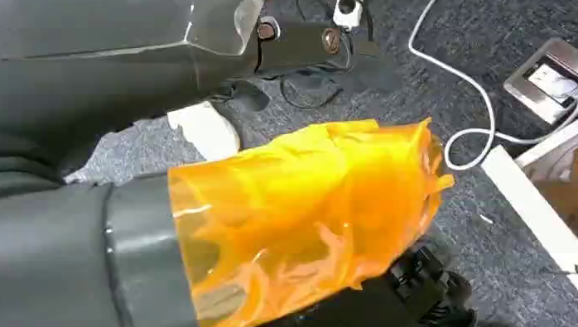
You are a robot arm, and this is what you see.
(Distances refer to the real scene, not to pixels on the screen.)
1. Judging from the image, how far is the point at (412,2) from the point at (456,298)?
639 mm.
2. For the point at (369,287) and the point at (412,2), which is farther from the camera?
The point at (412,2).
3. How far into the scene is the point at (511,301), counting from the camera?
559 mm.
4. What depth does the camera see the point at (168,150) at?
932 mm.
